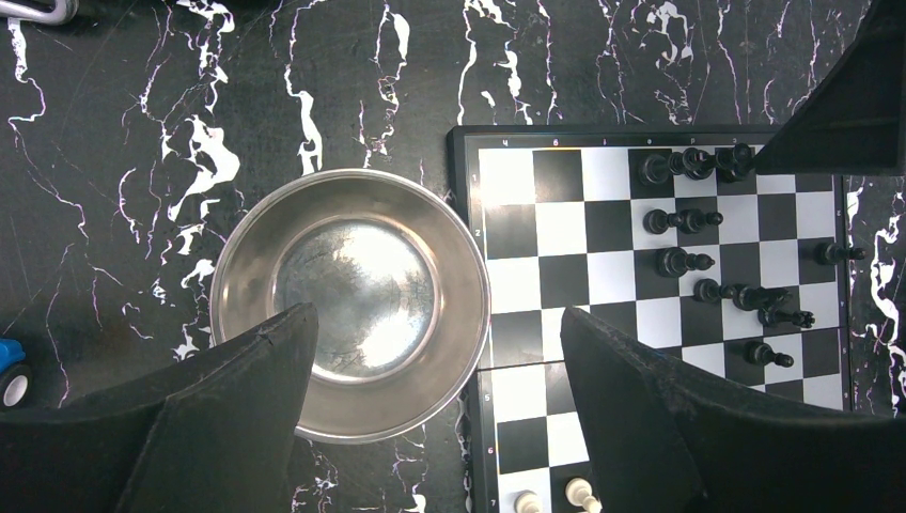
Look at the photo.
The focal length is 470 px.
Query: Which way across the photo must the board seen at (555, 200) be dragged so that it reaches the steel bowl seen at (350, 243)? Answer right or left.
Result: left
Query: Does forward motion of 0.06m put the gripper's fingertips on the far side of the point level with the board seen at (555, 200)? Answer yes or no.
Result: no
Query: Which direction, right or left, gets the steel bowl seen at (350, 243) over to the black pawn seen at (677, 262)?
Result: right
